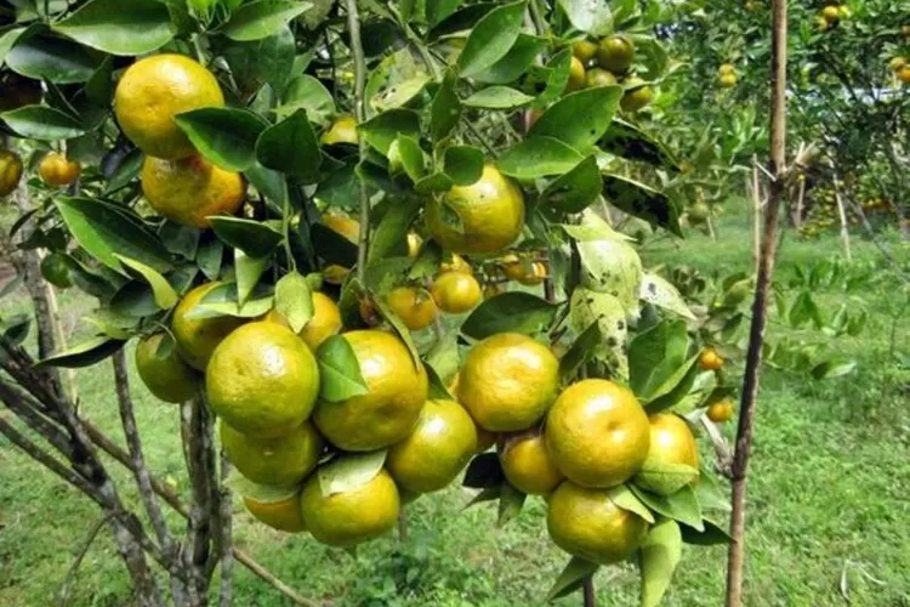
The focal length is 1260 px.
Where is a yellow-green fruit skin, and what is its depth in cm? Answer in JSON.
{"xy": [262, 380], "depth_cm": 68.7}
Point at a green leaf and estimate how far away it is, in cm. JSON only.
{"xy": [111, 233], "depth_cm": 79.1}
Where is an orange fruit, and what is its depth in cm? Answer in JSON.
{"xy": [380, 397], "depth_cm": 72.5}
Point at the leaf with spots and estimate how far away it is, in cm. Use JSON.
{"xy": [642, 203], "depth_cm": 86.9}
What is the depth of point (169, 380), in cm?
82.2
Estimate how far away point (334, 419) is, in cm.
73.2
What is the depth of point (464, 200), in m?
0.748
